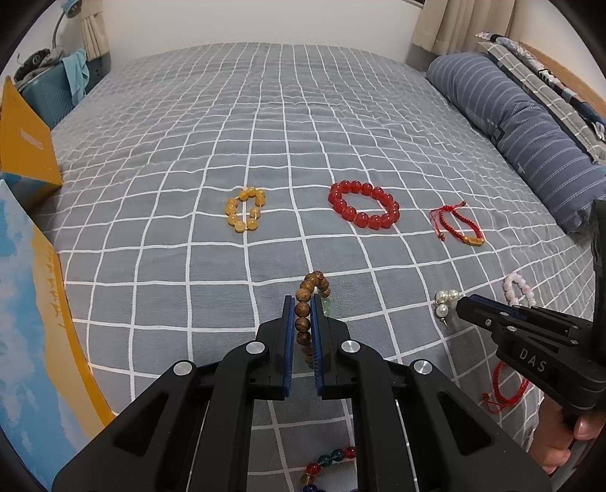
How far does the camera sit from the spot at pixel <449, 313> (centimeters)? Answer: about 17.3 centimeters
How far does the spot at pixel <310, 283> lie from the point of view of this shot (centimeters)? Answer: about 12.7 centimeters
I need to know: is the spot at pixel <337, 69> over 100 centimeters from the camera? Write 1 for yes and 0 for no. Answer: 0
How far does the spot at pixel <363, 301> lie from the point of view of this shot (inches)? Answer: about 6.7 inches
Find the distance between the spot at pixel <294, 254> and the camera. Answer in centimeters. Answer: about 18.8 centimeters
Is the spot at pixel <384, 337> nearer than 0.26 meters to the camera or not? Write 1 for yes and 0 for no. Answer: 1
